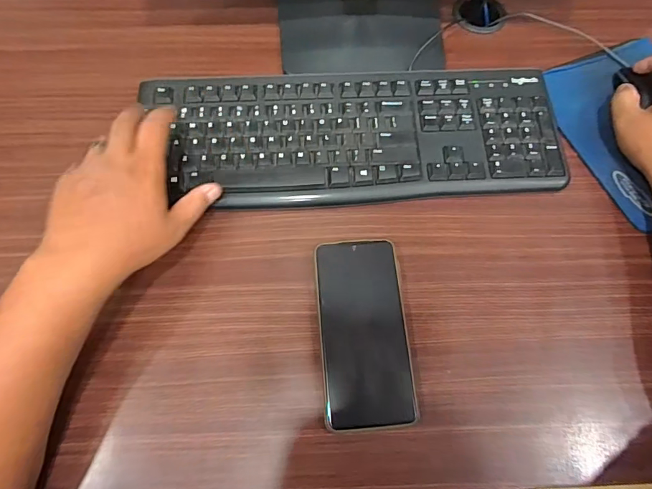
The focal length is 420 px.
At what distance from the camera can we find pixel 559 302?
1.281ft

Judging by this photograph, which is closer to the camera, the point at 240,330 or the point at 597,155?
the point at 240,330

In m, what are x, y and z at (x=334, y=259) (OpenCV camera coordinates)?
(0.008, 0.014, 0.390)

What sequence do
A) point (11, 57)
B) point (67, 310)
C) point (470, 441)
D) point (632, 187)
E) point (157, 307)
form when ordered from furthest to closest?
1. point (11, 57)
2. point (632, 187)
3. point (157, 307)
4. point (470, 441)
5. point (67, 310)

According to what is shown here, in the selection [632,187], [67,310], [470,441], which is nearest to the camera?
[67,310]

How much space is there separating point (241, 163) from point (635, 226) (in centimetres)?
40.4

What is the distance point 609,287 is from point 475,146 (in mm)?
186

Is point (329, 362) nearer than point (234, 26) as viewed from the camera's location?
Yes

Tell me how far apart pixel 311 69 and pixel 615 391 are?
444mm

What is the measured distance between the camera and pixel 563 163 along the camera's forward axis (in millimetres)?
425

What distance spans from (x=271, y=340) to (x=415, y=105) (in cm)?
28.3

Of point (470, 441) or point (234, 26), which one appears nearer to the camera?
point (470, 441)

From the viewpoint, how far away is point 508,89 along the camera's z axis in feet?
1.49

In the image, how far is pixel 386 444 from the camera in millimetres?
347

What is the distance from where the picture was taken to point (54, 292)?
0.30 meters

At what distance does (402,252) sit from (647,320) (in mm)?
237

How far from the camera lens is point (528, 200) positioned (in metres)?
0.42

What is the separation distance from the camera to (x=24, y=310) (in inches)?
11.37

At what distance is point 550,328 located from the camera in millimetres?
383

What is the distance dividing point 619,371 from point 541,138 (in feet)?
0.77

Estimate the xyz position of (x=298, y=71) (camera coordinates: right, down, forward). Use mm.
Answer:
(-31, -199, 482)

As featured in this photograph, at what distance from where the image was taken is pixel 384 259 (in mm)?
390

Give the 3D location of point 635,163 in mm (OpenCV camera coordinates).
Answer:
(306, -80, 408)
